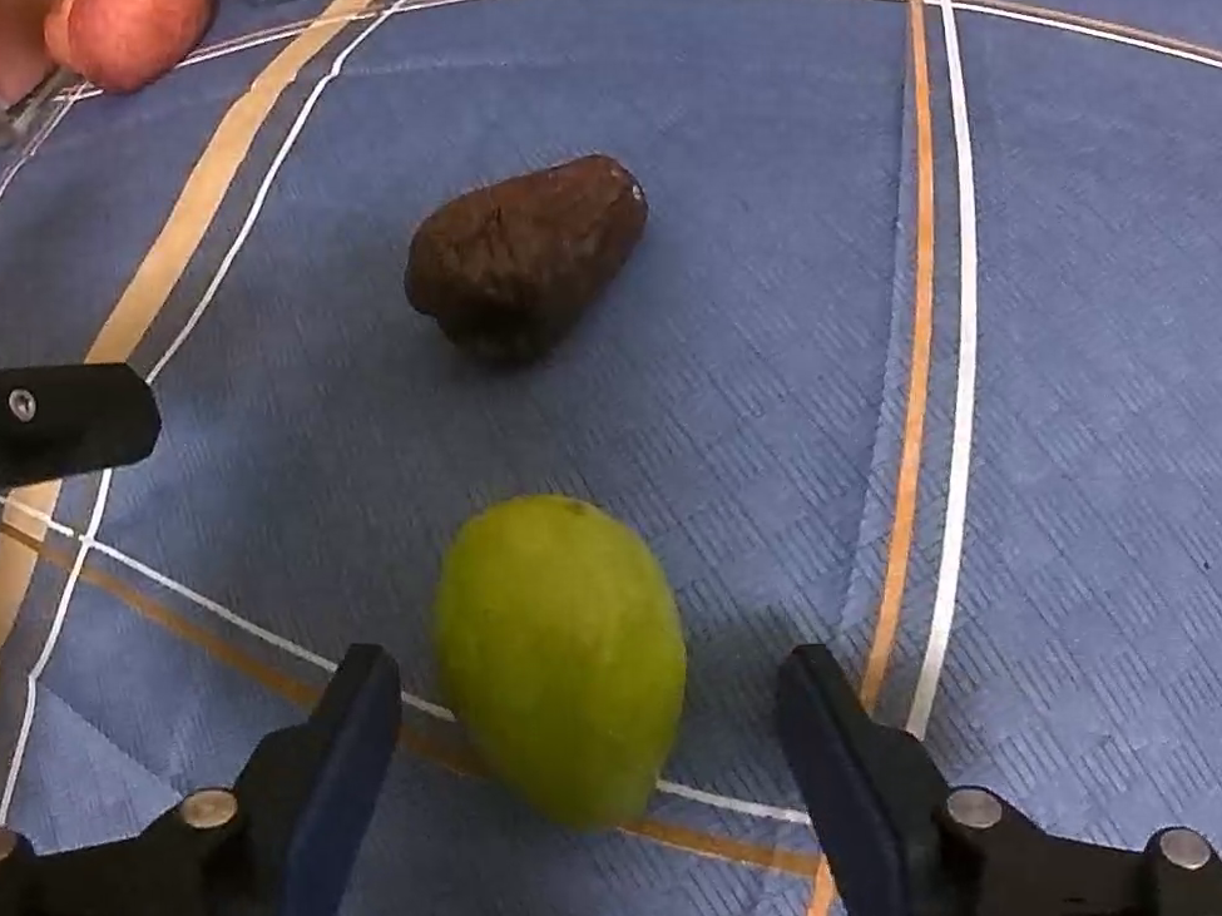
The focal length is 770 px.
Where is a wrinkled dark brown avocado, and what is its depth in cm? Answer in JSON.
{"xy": [527, 256], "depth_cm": 14.3}
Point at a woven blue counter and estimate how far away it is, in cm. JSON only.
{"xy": [1151, 303], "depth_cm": 12.7}
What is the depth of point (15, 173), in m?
0.304
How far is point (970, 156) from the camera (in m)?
0.153
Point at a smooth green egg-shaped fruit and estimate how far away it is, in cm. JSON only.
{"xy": [562, 660], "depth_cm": 10.1}
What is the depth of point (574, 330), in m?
0.160
